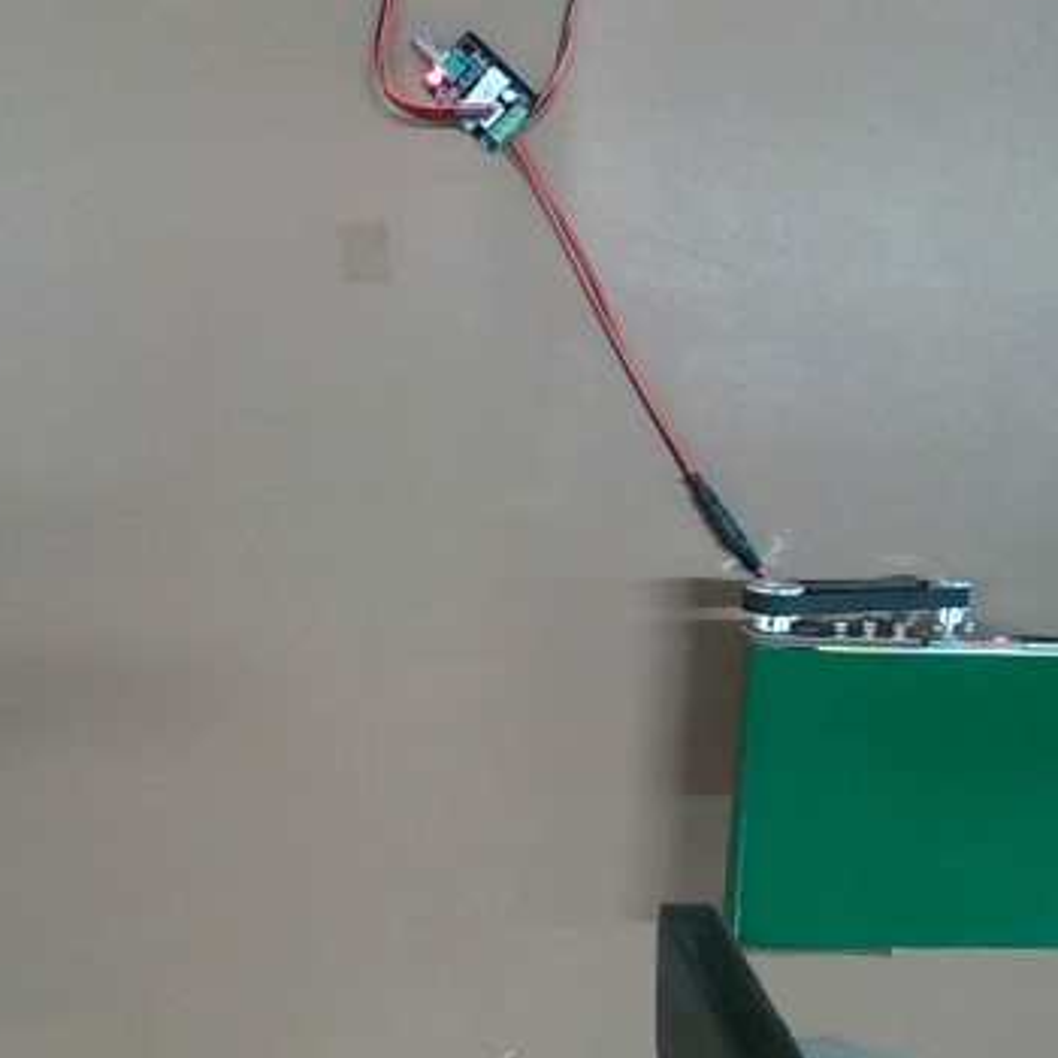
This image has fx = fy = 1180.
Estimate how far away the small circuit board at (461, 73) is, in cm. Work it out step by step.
Real size ≈ 6.6 cm
Edges: (422, 34), (518, 130)
Apparent size = √((518 - 422)² + (130 - 34)²) = 136 px
Distance from the camera = focal length · real size / apparent size = 1180 · 6.6 / 136 = 57.3 cm
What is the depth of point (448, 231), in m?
0.582
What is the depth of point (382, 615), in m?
0.606
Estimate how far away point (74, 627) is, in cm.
60.1
